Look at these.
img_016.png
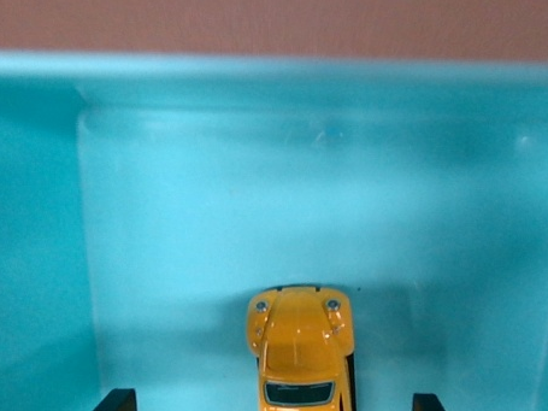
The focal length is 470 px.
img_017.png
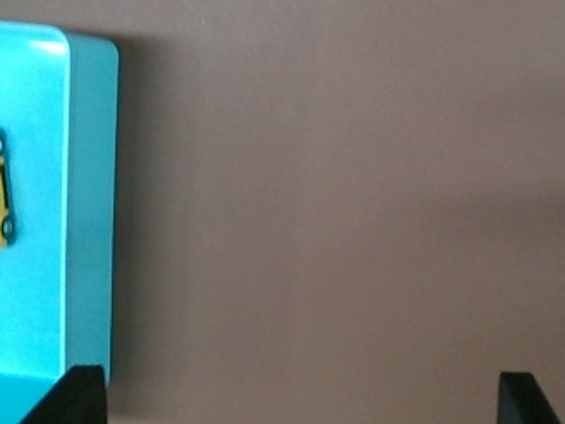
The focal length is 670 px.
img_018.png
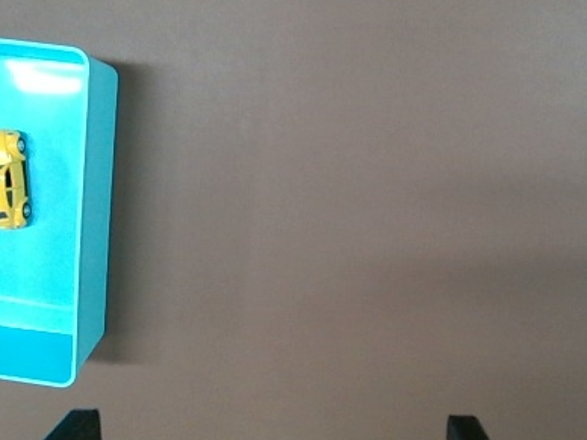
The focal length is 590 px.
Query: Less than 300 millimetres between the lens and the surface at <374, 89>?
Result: no
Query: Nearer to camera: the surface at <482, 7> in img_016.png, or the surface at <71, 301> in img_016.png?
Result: the surface at <482, 7> in img_016.png
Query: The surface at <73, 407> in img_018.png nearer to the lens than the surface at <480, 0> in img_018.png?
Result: no
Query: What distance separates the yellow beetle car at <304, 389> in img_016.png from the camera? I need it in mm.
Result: 192 millimetres
